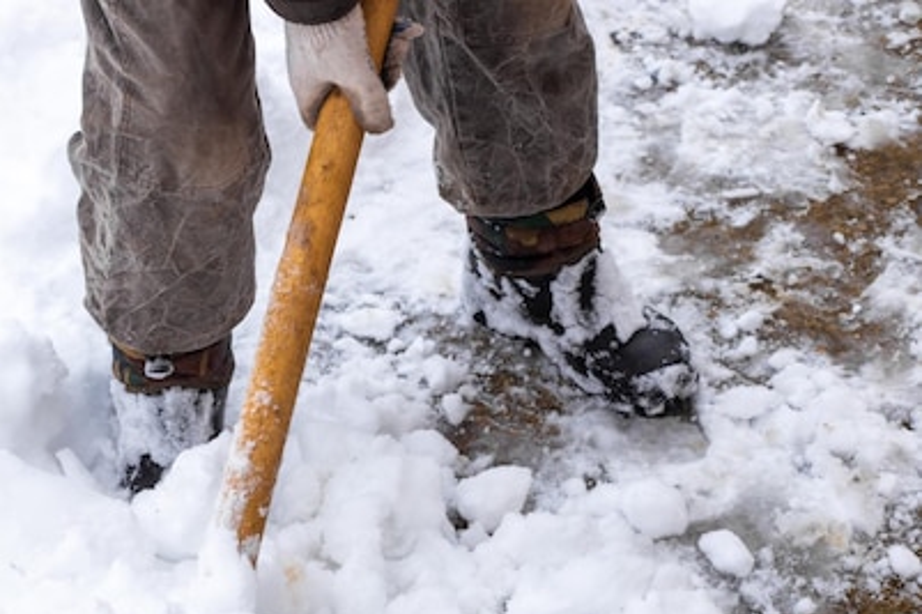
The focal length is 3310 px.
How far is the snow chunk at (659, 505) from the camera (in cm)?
358.0
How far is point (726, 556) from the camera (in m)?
3.550
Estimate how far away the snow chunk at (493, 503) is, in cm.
360.8
